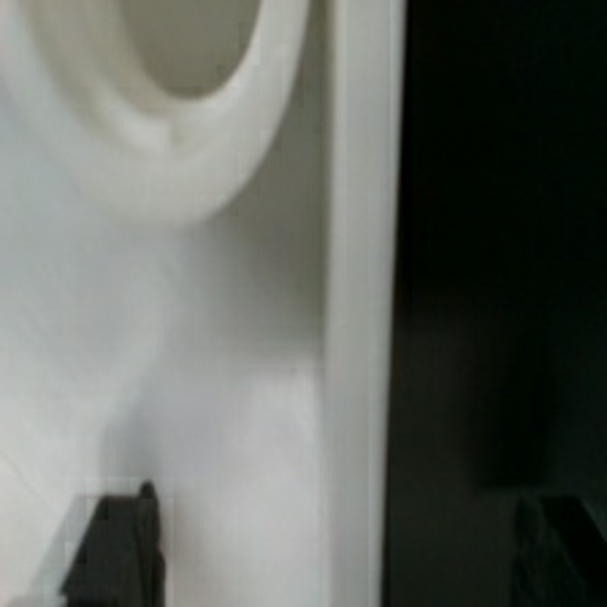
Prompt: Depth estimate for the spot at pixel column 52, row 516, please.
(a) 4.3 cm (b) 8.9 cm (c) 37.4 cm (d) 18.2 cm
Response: b

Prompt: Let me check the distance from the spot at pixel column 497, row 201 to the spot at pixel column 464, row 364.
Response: 1.9 cm

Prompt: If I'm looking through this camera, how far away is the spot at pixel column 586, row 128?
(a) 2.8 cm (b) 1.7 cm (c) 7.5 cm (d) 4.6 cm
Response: c

